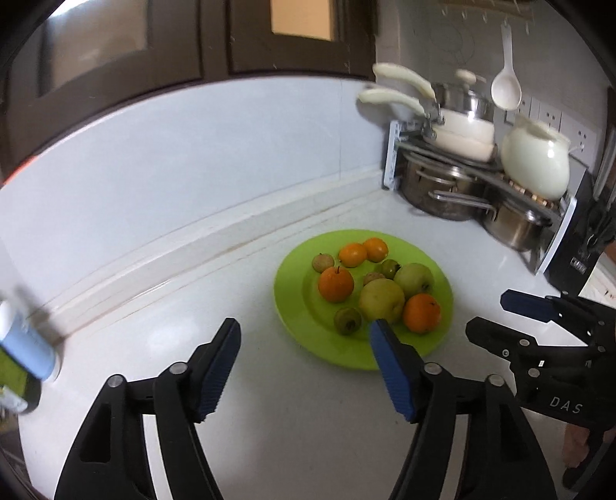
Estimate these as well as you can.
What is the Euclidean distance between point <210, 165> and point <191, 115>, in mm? 76 millimetres
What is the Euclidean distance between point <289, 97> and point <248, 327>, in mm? 322 millimetres
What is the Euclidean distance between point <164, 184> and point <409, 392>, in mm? 320 millimetres
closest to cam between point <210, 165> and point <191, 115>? point <191, 115>
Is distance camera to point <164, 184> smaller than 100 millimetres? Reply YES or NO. NO
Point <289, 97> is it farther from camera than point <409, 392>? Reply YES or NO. YES
